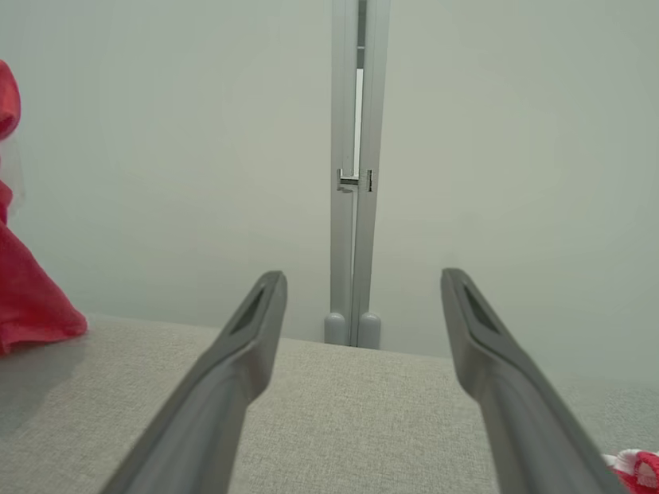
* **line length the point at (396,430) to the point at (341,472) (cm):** 6
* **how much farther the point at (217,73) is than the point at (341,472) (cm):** 27
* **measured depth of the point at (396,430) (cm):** 29
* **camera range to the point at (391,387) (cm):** 33
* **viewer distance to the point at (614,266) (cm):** 51
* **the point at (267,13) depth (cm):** 47
